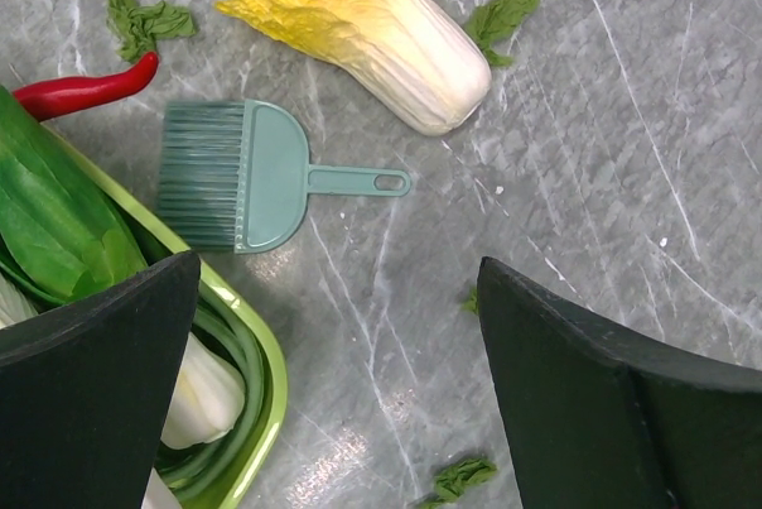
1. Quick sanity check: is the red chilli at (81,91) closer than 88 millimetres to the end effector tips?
No.
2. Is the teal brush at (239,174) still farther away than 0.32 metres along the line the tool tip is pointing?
No.
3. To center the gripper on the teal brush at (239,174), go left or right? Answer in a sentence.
Compared with the jaws, the teal brush at (239,174) is off to the left.
